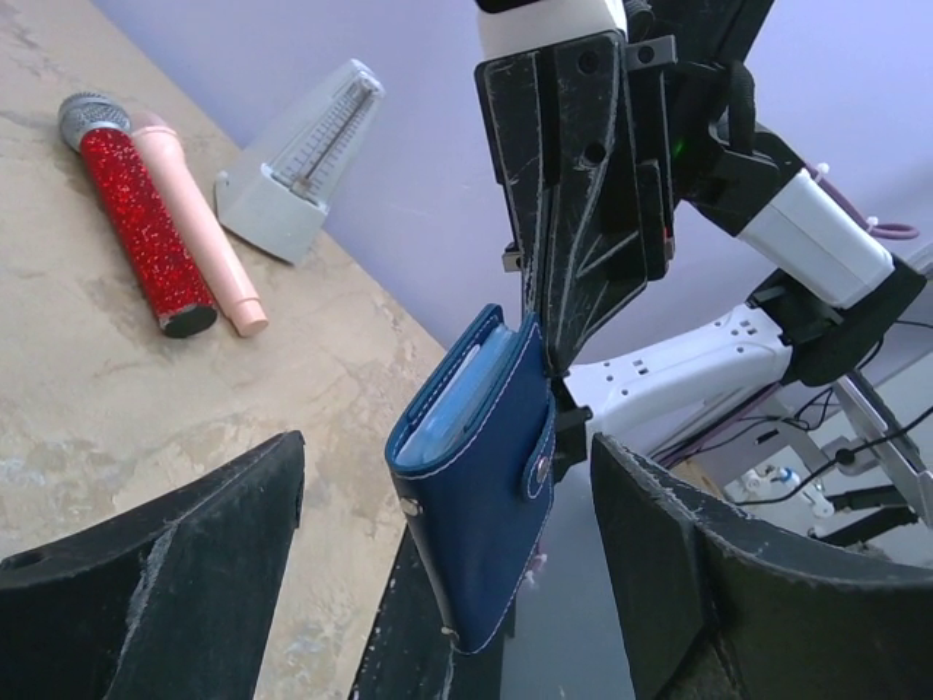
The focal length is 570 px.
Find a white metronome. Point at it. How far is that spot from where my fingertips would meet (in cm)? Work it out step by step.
Where the fingertips would meet: pixel (444, 448), depth ≈ 14.8 cm
White metronome: pixel (273, 193), depth ≈ 55.2 cm
Ahead = object depth - fingertip depth = 55.2 - 14.8 = 40.4 cm
Right of the fingertips ≈ -19.0 cm
Down from the fingertips ≈ -18.2 cm
Total distance = √(ahead² + right² + down²) = √(40.4² + (-19.0)² + (-18.2)²) = 48.2 cm
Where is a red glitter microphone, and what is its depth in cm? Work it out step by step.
Position in the image: (92, 123)
Edges: (113, 225), (161, 200)
Size in the image = √((161 - 113)² + (225 - 200)²) = 54 px
Actual size ≈ 3.9 cm
Depth = focal length × actual size / size in the image = 570 × 3.9 / 54 = 41.2 cm
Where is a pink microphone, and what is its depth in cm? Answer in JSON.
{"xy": [156, 142], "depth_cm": 48.9}
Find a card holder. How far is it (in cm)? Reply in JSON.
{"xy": [471, 445], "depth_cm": 15.1}
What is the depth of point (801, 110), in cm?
66.4
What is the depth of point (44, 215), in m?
0.395
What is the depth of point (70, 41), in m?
0.577
